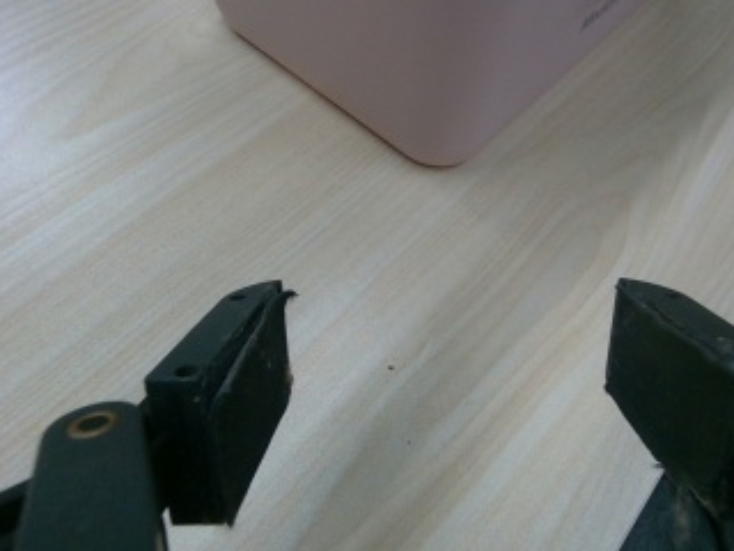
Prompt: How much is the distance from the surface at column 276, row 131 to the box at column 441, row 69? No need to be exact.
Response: 8 cm

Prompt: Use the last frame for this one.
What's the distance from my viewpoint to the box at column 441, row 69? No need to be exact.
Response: 16 cm

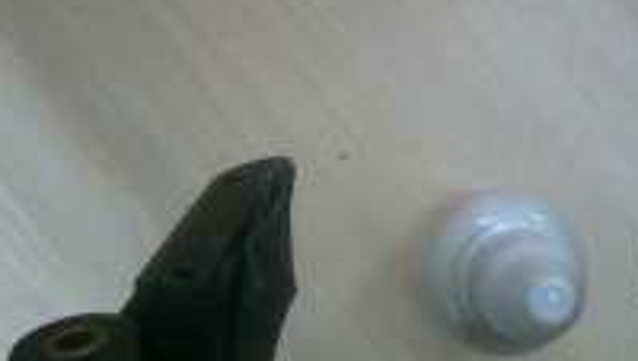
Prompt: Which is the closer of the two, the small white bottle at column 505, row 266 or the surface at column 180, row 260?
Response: the surface at column 180, row 260

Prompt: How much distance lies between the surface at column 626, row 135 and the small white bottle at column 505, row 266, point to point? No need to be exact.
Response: 8 cm

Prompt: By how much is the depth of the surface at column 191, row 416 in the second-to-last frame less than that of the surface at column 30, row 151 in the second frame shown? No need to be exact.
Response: 12 cm

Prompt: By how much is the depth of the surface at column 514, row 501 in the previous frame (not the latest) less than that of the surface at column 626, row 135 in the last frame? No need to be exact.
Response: 3 cm

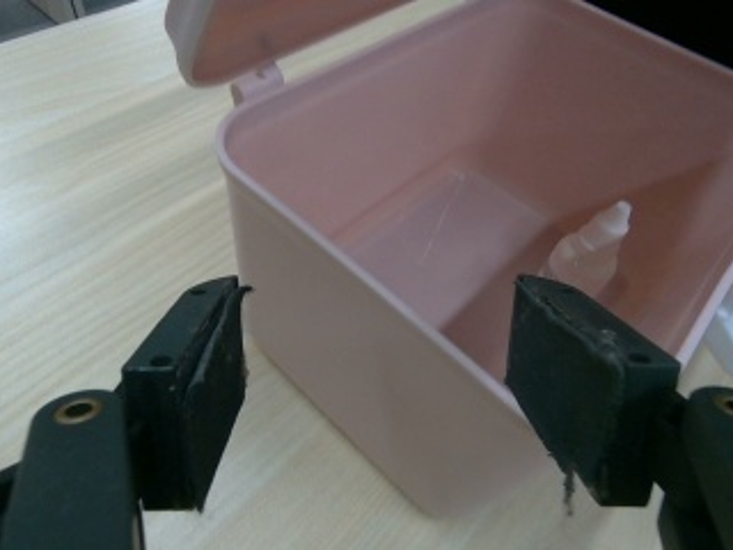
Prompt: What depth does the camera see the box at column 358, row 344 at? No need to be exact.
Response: 17 cm

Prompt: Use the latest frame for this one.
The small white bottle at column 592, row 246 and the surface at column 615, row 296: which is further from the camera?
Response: the surface at column 615, row 296

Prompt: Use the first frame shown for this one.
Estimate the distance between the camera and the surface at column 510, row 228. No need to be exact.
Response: 19 cm

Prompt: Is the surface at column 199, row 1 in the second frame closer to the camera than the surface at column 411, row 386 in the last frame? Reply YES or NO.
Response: NO

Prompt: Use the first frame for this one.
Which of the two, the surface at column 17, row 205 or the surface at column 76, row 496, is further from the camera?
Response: the surface at column 17, row 205

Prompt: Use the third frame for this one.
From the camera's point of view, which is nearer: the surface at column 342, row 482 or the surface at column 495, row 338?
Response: the surface at column 342, row 482

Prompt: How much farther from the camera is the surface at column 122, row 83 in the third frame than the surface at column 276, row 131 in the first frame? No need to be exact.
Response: 17 cm

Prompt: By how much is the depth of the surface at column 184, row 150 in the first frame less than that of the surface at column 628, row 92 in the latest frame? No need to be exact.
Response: 7 cm

